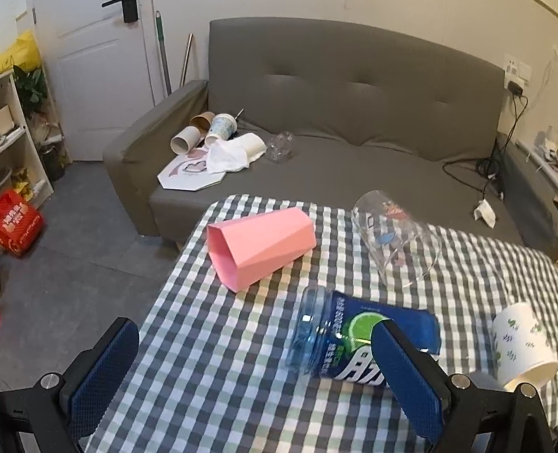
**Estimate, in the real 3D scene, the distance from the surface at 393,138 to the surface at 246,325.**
93.9 centimetres.

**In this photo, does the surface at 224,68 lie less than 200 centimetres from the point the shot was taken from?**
Yep.

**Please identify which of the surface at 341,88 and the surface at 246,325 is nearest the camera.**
The surface at 246,325.

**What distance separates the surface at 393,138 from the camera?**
95.4 centimetres.

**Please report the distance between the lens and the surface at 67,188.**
133.8 centimetres.

